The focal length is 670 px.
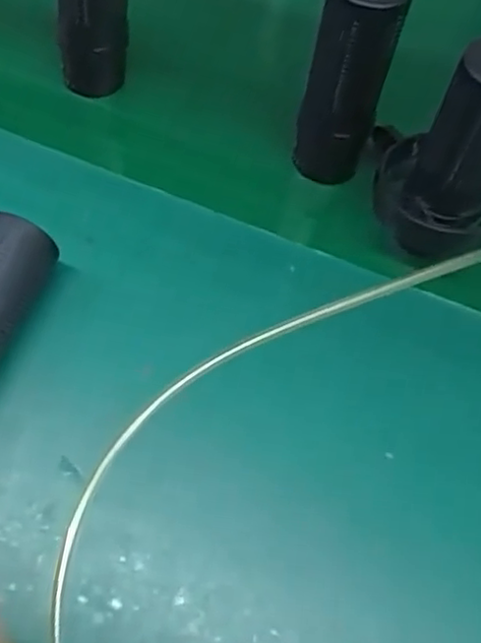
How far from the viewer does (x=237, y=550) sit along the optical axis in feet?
1.357

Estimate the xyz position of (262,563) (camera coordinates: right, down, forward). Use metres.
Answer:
(0.012, 0.145, 0.413)

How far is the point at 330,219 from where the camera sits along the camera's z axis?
57.0cm

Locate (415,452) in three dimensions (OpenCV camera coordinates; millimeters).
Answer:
(114, 85, 452)

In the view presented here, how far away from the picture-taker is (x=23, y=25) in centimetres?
63.4

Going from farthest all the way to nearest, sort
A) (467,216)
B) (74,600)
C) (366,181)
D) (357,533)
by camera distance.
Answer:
(366,181) > (467,216) > (357,533) > (74,600)

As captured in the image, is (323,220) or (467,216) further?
(323,220)

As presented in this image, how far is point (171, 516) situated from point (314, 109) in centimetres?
30.9

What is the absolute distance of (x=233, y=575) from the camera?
407 mm

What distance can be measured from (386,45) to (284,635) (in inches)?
14.53

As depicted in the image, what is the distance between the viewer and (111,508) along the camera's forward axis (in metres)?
0.411

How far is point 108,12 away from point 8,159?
0.464 ft

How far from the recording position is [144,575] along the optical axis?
0.399 meters

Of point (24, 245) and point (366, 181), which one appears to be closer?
point (24, 245)

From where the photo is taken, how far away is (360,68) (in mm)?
456

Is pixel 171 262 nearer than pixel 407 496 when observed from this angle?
No

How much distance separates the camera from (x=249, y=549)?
1.363 ft

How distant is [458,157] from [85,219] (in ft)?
0.886

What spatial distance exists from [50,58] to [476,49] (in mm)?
375

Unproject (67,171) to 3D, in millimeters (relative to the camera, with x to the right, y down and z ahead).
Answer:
(-136, -118, 513)

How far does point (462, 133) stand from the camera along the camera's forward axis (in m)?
0.429

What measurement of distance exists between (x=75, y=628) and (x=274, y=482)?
0.472 ft

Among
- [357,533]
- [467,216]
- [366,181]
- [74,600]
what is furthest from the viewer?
[366,181]
